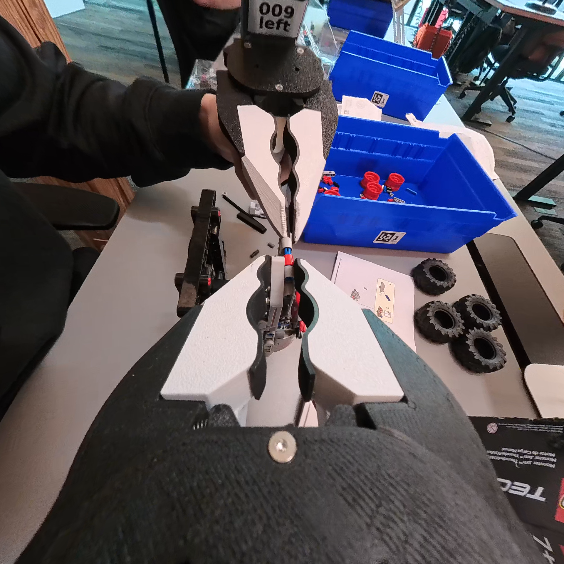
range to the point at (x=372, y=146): 44.0 cm
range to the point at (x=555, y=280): 42.0 cm
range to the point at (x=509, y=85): 329.4 cm
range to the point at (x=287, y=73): 17.6 cm
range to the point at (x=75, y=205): 39.1 cm
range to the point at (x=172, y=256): 33.1 cm
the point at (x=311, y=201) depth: 16.7 cm
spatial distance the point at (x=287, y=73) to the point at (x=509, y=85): 513.3 cm
